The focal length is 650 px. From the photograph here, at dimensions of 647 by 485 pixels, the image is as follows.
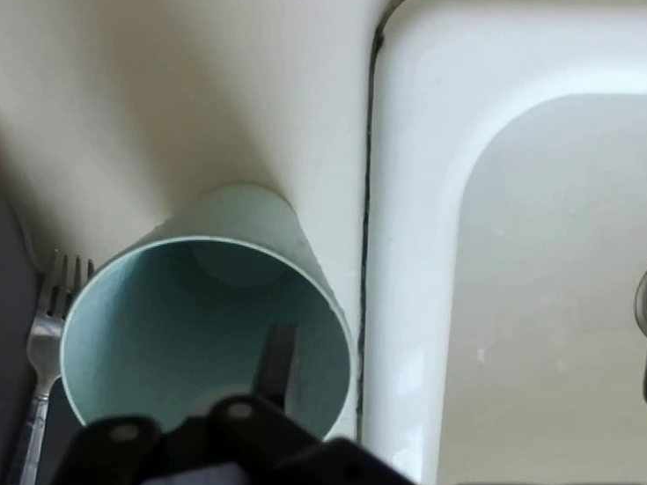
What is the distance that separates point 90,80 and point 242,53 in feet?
0.22

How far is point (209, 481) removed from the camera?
112 millimetres

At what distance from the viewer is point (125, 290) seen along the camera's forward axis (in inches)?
9.48

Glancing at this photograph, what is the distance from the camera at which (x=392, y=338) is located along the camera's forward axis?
1.049 feet

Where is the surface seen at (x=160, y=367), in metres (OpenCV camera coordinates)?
(-0.061, 0.047, 0.245)

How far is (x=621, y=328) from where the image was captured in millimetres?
553

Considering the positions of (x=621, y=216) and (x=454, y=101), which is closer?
(x=454, y=101)

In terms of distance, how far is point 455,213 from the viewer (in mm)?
303

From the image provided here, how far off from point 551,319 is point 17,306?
414mm

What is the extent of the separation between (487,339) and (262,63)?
1.130 ft

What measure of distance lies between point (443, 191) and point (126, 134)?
0.471 feet

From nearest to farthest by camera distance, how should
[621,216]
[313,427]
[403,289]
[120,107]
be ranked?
[313,427] → [120,107] → [403,289] → [621,216]

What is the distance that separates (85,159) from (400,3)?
0.15 meters

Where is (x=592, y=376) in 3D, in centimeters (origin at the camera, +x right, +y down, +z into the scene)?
(24.2, 12.0, 56.5)

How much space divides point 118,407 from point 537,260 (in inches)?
15.37

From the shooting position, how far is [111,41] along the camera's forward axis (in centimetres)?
27.8

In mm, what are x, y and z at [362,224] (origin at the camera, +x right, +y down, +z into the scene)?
(19, -9, 311)

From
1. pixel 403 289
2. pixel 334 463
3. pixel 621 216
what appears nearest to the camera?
pixel 334 463

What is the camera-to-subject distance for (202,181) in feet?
0.98

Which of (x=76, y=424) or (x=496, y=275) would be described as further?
(x=496, y=275)

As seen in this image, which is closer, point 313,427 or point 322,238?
point 313,427

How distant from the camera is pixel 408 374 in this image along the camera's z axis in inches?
12.85

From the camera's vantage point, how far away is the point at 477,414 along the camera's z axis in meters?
0.56
